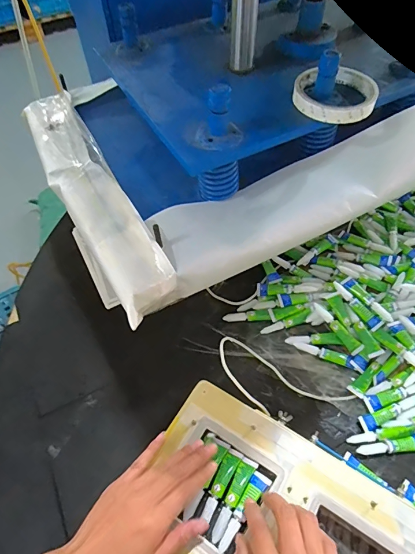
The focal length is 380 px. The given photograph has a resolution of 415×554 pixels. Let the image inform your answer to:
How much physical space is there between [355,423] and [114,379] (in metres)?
0.30

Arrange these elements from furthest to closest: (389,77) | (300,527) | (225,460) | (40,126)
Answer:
(40,126), (389,77), (225,460), (300,527)

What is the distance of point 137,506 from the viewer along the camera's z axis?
342mm

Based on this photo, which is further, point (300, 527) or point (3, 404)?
point (3, 404)

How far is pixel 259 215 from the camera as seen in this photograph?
0.42 m

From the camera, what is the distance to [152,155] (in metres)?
0.49

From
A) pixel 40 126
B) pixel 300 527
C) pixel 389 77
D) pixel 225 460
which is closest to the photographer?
pixel 300 527

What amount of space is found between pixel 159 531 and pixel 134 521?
0.02 meters

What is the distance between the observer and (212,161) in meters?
0.38

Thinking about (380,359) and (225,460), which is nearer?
(225,460)

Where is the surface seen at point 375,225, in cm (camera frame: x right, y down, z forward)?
(27.0, -8.2, 60.8)

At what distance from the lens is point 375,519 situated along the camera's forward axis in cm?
37.2

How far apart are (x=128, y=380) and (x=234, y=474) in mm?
174

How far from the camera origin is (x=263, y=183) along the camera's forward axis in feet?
1.44

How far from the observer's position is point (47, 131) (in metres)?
0.53

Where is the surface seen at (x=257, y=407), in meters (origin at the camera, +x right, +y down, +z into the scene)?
(0.059, 0.154, 0.446)

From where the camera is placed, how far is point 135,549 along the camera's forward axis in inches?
12.65

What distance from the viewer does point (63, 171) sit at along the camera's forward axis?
483 millimetres

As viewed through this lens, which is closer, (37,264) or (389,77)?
(389,77)

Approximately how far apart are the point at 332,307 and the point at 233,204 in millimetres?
212

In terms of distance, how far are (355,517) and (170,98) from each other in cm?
48.9

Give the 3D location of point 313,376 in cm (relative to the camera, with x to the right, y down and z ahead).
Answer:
(13.6, 12.7, 48.4)

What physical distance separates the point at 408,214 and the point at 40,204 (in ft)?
4.73
